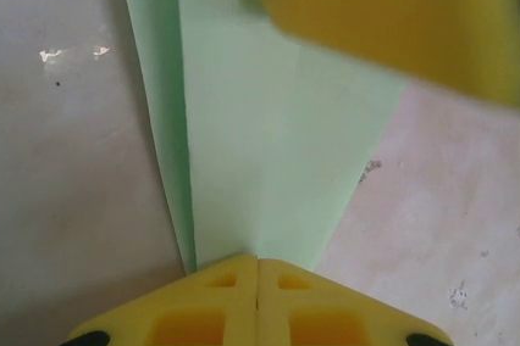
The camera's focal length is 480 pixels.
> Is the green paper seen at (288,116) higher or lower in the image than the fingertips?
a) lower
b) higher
b
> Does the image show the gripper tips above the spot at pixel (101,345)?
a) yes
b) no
a
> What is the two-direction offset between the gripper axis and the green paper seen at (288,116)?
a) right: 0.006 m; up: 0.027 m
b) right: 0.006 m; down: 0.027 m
a
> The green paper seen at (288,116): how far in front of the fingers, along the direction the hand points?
0.019 m
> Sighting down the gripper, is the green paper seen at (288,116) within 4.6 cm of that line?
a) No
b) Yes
b
